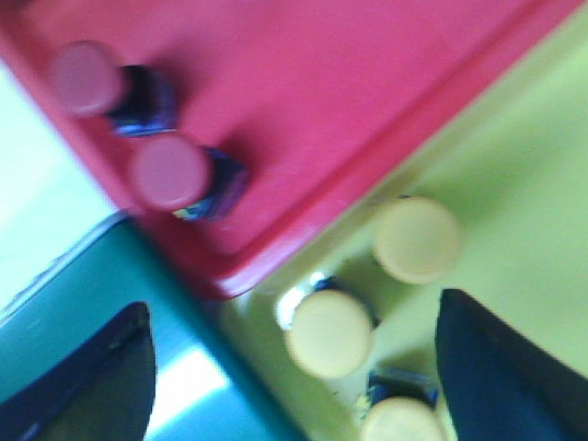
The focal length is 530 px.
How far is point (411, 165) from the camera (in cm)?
30.3
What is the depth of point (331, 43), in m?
0.321
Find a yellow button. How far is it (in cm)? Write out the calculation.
Pixel: (417, 232)
Opposite edges: (375, 240), (460, 240)
Span in the image = 460 - 375 = 85 px
Physical span ~ 3.7 cm
Depth = focal length * physical span / span in the image = 530 * 3.7 / 85 = 23.1 cm
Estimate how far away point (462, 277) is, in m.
0.297
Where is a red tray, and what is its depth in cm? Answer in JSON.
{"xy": [318, 59], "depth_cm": 32.2}
